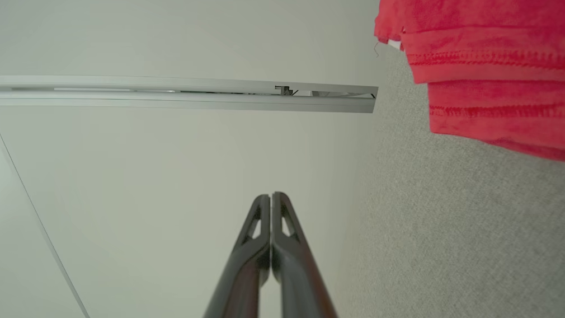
### Compute the depth of point (558, 178) in camera coordinates.
About 0.131 m

### Range to point (455, 285)?
About 0.189 m

### What's the depth of point (398, 124) in this frame?
About 0.296 m

### How far off is point (94, 103) from whoever took this picture?
About 0.650 m

### So how far is point (241, 47) from point (398, 124)?
About 0.475 m

